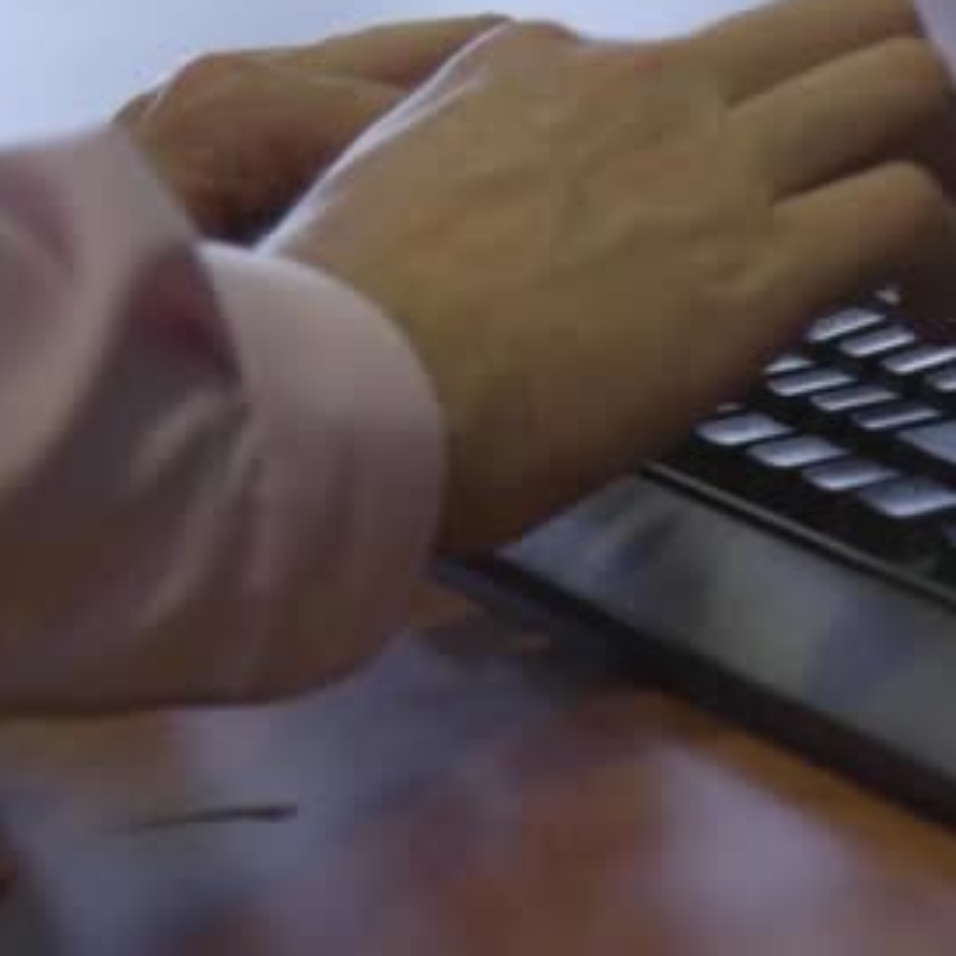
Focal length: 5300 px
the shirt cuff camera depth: 38.7 in
